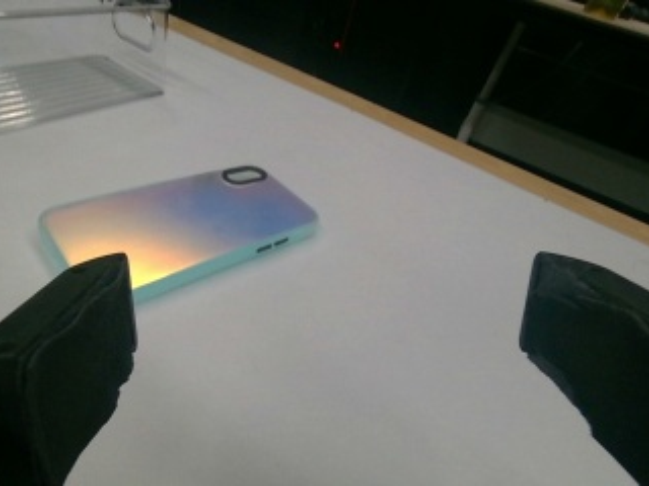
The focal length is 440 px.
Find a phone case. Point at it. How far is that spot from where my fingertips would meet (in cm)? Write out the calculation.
Where the fingertips would meet: at (322, 268), depth ≈ 11.2 cm
Phone case: at (193, 223), depth ≈ 25.0 cm
Forward = object depth − fingertip depth = 25.0 − 11.2 = 13.8 cm
Right of the fingertips ≈ -6.2 cm
Down from the fingertips ≈ -1.7 cm
Total distance = √(forward² + right² + down²) = √(13.8² + (-6.2)² + (-1.7)²) = 15.2 cm
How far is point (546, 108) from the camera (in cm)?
149.8
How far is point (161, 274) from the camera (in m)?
0.22
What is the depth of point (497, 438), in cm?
19.4
